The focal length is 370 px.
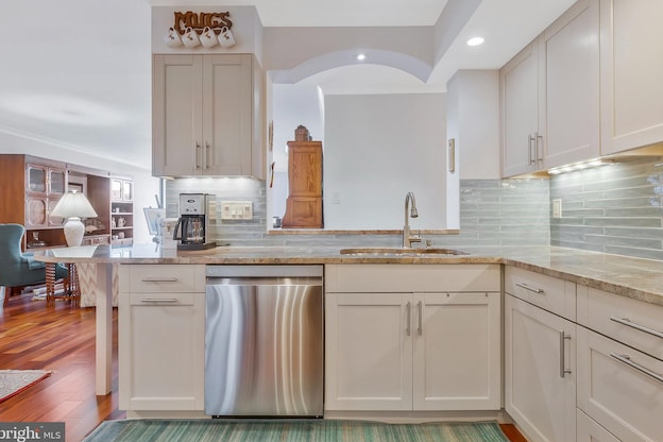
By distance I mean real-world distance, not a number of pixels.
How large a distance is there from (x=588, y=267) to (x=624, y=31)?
36.7 inches

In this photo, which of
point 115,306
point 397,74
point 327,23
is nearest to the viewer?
point 327,23

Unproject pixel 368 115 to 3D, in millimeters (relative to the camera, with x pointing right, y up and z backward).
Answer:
(359, 1034, -3650)

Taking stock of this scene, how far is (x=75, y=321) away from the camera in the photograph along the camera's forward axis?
3.83m

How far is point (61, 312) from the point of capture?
417 centimetres

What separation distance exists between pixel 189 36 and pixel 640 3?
216cm

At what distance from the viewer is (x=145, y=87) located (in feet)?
12.5

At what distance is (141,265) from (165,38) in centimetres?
137

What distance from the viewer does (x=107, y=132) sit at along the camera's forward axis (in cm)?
578

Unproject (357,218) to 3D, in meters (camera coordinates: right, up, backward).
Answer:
(0.26, 0.03, -3.66)

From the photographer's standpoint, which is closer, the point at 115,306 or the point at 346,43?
the point at 346,43

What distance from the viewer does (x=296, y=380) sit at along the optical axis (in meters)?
1.89

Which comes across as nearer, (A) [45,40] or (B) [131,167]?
(A) [45,40]

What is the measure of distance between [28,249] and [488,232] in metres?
6.33

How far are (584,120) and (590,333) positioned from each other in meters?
0.97

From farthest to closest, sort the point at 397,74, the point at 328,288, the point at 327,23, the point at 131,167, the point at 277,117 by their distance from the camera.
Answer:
the point at 131,167 → the point at 277,117 → the point at 397,74 → the point at 327,23 → the point at 328,288

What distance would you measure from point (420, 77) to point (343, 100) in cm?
108

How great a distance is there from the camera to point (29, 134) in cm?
585

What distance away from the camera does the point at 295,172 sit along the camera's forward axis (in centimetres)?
425

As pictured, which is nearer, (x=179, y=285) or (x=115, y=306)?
(x=179, y=285)

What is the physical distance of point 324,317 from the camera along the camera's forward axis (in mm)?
1903

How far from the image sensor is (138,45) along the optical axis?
2803mm

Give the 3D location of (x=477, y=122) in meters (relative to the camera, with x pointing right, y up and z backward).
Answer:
(0.98, 0.66, -2.51)
